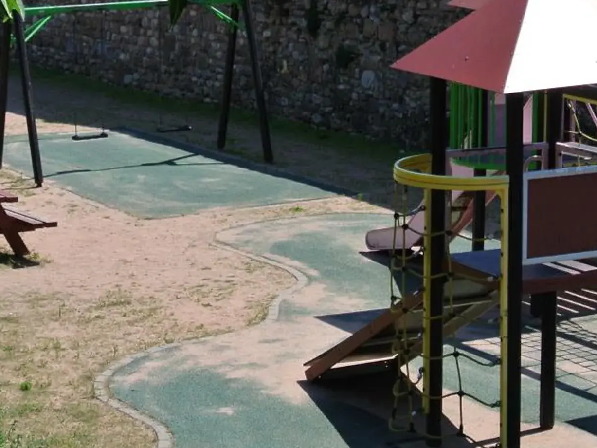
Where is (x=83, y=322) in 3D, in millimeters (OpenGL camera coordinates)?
(-1367, -623, -10654)

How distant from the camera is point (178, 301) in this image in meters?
11.2

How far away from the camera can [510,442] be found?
8.01 meters

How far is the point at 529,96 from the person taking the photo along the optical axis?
39.7 feet

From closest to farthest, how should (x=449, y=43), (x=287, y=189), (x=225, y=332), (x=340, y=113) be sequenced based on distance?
1. (x=449, y=43)
2. (x=225, y=332)
3. (x=287, y=189)
4. (x=340, y=113)

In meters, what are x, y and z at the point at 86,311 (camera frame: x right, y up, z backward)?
(-1.38, -0.57, -10.90)

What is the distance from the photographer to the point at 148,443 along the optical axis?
8517 millimetres

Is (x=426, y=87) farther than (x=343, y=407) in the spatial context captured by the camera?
Yes

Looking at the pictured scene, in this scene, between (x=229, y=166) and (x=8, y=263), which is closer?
(x=8, y=263)

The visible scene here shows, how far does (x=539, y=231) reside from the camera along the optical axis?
8113mm

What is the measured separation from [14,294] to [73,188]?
3530mm

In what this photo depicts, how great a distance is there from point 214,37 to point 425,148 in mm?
3892

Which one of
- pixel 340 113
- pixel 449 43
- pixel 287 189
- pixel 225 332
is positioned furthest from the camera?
pixel 340 113

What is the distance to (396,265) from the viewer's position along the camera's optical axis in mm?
9848

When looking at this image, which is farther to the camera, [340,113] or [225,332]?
[340,113]

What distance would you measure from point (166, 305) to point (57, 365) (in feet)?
4.76

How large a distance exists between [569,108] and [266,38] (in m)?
5.48

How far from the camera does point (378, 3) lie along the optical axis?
660 inches

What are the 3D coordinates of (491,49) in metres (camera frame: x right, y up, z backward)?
(0.94, 0.85, -8.15)

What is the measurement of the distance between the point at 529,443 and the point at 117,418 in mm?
2145

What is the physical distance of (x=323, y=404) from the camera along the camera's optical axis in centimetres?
914

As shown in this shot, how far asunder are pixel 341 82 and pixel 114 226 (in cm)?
473

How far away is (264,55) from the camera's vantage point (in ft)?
60.5
